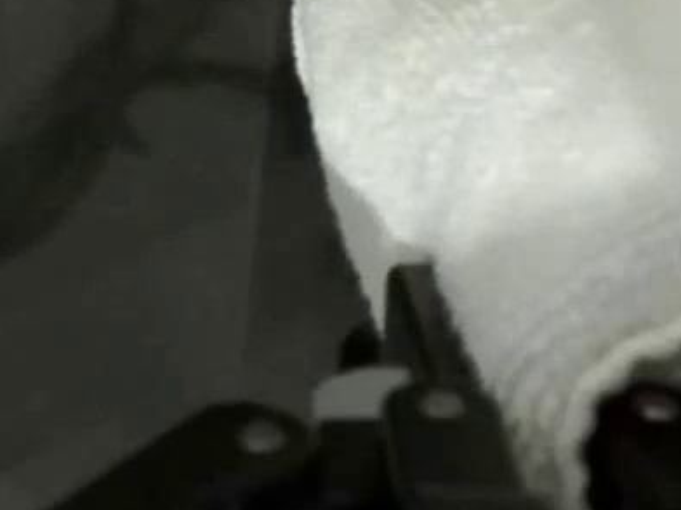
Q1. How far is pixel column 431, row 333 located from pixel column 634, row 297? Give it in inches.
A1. 0.9 inches

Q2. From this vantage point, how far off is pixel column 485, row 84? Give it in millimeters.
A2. 161 millimeters

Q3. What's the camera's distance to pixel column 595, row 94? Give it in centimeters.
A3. 15.4 centimeters

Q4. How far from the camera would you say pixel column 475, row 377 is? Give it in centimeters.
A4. 14.2 centimeters

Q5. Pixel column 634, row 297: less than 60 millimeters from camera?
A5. no

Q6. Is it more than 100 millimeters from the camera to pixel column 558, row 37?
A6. yes

